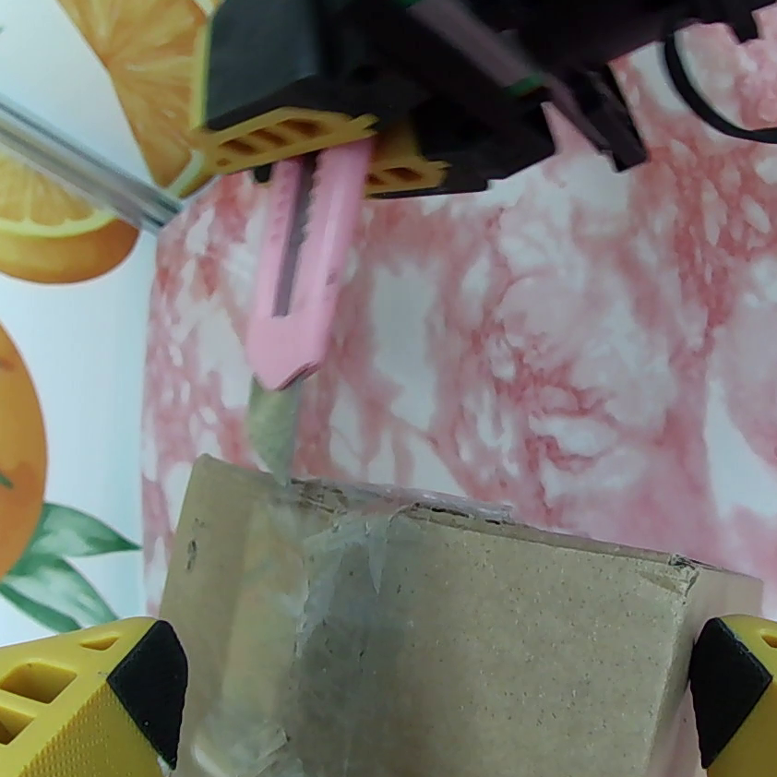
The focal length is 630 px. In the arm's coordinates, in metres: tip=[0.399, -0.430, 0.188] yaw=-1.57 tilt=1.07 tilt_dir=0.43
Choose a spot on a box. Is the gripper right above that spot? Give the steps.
Box: at (493, 691)
Where the gripper would land: (446, 640)
Gap right in the picture ≈ 0.008 m
Gap up in the picture ≈ -0.010 m
Picture right, in the arm's axes = (cos(yaw), sin(yaw)) = (cos(-1.57), sin(-1.57)) = (0.001, -1.000)
Picture up, in the arm's axes = (-sin(yaw), cos(yaw)) = (1.000, 0.001)
Move = gap right × picture right + gap up × picture up = 0.008 × (0.001, -1.000) + (-0.010) × (1.000, 0.001) = (-0.010, -0.008) m
New position = tip + move = (0.399, -0.430) + (-0.010, -0.008) = (0.389, -0.438) m
Distance to move = √((-0.010)² + (-0.008)²) = 0.013 m
Lined up (within 0.02 m)? 0.013 < 0.02, so yes
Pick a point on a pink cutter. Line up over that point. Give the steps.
Pink cutter: at (313, 219)
Where the gripper would land: (446, 640)
Gap right in the picture ≈ -0.023 m
Gap up in the picture ≈ 0.089 m
Picture right, in the arm's axes = (cos(yaw), sin(yaw)) = (cos(-1.57), sin(-1.57)) = (0.001, -1.000)
Picture up, in the arm's axes = (-sin(yaw), cos(yaw)) = (1.000, 0.001)
Move = gap right × picture right + gap up × picture up = -0.023 × (0.001, -1.000) + 0.089 × (1.000, 0.001) = (0.089, 0.023) m
New position = tip + move = (0.399, -0.430) + (0.089, 0.023) = (0.488, -0.407) m
Distance to move = √(0.089² + 0.023²) = 0.092 m
Lined up already (within 0.02 m)? 0.092 ≥ 0.02, so no
